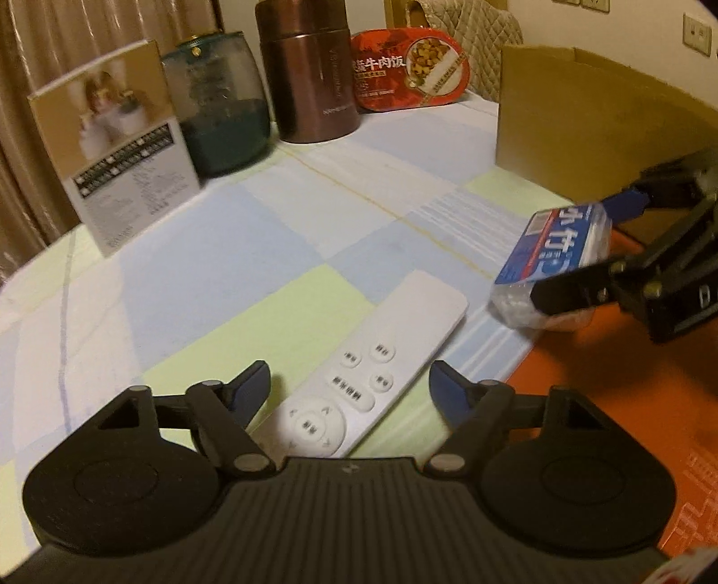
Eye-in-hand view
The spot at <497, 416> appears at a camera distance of 0.078m.
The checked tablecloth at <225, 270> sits 0.235m from the camera.
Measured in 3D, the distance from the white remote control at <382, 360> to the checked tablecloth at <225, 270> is 0.143m.
